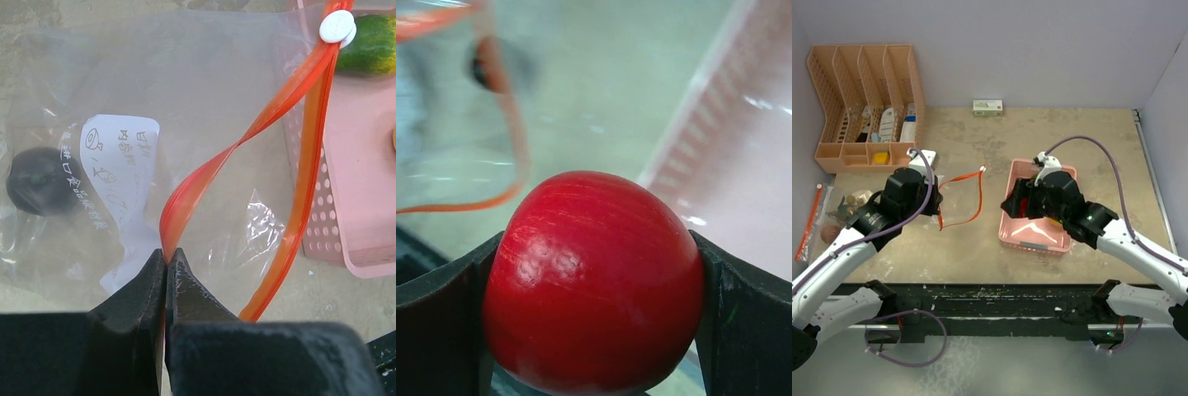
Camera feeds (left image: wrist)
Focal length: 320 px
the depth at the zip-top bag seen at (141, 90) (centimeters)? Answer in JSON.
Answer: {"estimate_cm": 34.7}
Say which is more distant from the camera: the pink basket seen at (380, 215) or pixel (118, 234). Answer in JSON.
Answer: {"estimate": "pink basket seen at (380, 215)"}
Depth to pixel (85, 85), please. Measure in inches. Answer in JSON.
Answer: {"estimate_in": 13.2}
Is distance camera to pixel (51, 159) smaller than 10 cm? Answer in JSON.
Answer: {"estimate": false}
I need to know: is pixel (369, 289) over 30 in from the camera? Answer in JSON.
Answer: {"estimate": false}
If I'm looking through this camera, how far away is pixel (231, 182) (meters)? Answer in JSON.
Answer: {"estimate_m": 0.357}
